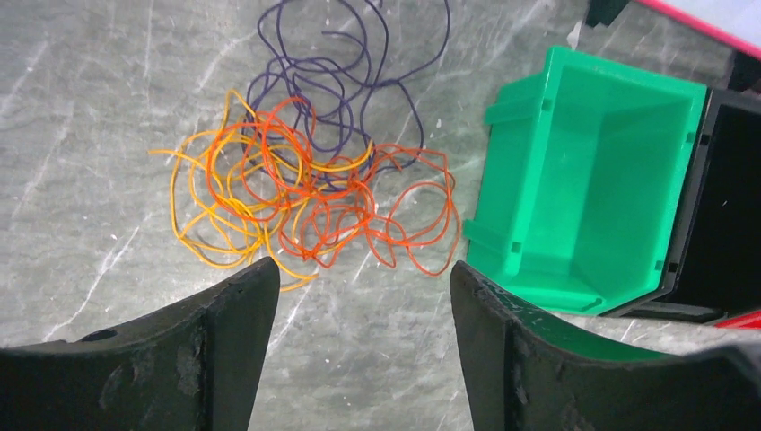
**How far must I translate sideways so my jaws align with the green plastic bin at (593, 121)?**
18.2 cm right

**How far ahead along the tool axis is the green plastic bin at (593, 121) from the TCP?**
18.5 cm

